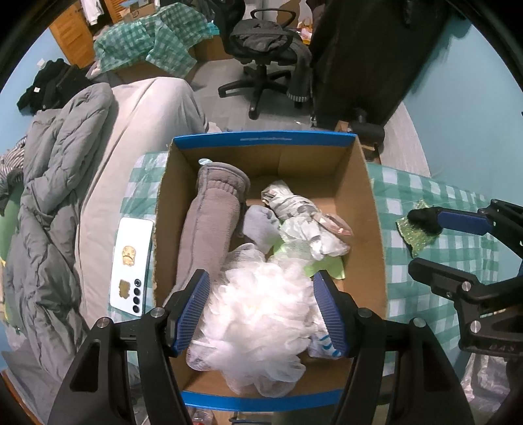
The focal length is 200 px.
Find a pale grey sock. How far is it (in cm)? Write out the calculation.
Location: (260, 224)
Opposite edges: (245, 213), (278, 241)
Apparent size = √((278 − 245)² + (241 − 213)²) = 43 px
Physical size ≈ 5.1 cm
Depth = focal length × physical size / apparent size = 200 × 5.1 / 43 = 23.7 cm
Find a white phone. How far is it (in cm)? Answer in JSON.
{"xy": [130, 265], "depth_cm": 25.7}
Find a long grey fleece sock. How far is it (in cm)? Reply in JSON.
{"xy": [209, 222], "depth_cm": 19.1}
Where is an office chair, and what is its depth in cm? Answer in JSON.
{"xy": [264, 49], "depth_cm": 68.7}
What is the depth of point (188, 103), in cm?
82.0
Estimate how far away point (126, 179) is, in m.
0.57
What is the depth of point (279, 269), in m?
0.20
